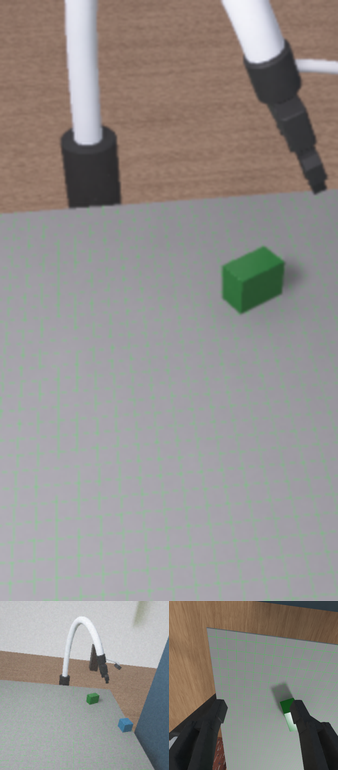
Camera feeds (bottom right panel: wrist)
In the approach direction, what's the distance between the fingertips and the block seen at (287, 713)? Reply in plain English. The approach depth from the fingertips to the block seen at (287, 713) is about 1.4 in.
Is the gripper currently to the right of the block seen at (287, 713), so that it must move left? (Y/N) N.
